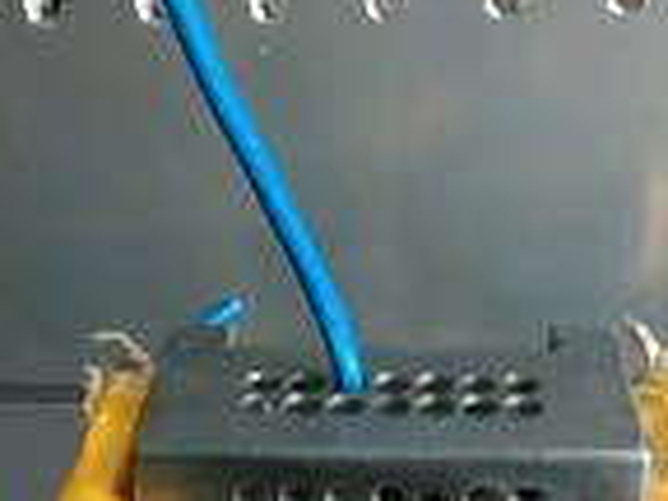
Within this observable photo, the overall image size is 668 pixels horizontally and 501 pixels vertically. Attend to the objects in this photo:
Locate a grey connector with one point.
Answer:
[382,405]

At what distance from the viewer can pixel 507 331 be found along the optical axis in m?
0.24

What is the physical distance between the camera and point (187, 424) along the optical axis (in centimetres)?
12.2

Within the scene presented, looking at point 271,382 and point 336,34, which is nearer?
point 271,382

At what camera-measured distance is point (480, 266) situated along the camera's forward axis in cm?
24.1

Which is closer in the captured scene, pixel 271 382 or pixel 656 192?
pixel 271 382

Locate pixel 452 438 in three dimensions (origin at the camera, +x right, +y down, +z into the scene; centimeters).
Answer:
(1.0, 1.6, 11.9)

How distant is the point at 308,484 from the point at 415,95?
0.13 metres

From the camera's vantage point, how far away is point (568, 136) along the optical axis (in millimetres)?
235

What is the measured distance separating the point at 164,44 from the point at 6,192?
4.0 centimetres

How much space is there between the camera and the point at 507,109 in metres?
0.24

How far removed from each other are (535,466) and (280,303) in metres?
0.14

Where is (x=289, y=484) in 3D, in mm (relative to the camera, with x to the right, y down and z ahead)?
(-4, 20, 119)

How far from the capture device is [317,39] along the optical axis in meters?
0.24

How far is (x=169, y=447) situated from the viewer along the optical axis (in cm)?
11.9

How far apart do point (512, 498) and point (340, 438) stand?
0.052 ft

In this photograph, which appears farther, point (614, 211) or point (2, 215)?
point (2, 215)

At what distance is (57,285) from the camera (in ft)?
0.84

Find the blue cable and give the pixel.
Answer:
[224, 90]
